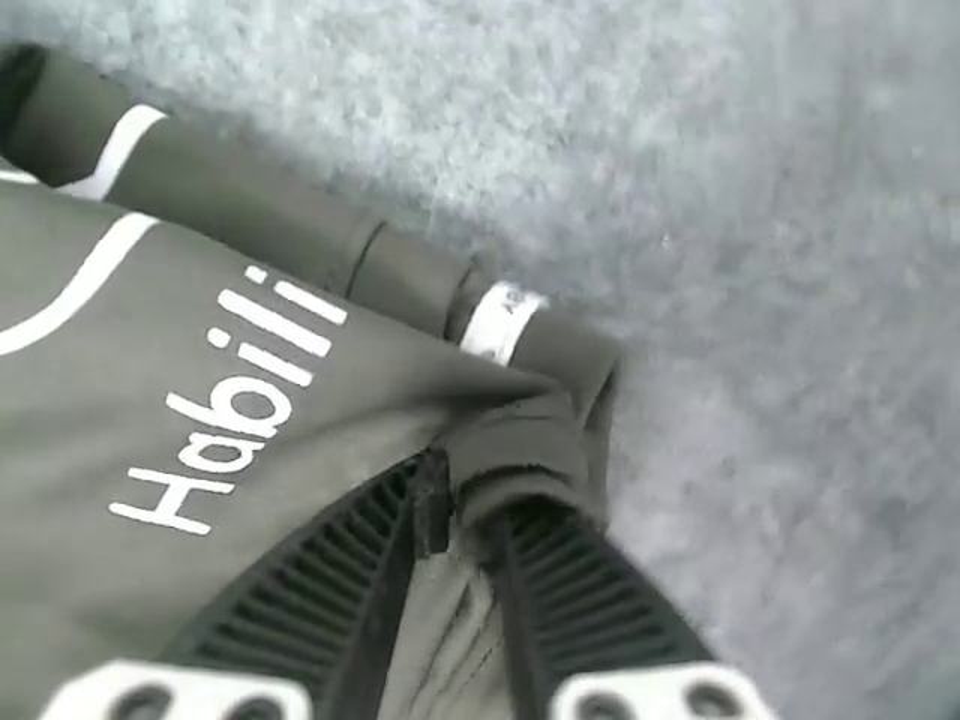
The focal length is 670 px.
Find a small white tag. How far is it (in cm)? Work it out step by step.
Position in the image: (503, 318)
Edges: (480, 354), (521, 288)
Apparent span = √((521 - 480)² + (354 - 288)²) = 78 px
Actual span ≈ 1.5 cm
Depth = focal length × actual span / apparent span = 670 × 1.5 / 78 = 12.9 cm
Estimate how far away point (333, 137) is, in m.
0.139
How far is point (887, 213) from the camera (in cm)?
14.4
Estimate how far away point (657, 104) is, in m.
0.138
